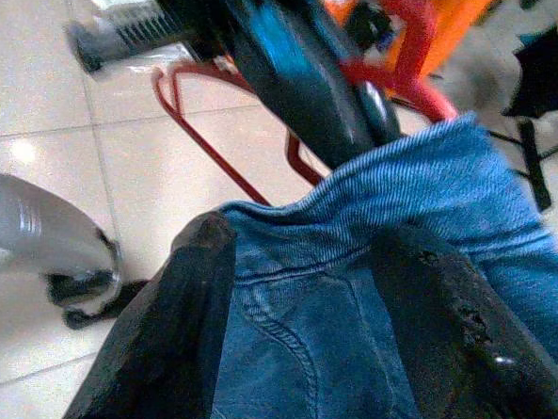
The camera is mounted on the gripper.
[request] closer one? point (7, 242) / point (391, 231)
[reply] point (391, 231)
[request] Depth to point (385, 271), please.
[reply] 9 centimetres
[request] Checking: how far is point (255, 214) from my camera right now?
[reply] 11 centimetres
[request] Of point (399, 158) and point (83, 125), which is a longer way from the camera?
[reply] point (83, 125)
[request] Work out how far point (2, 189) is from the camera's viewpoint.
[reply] 34 centimetres
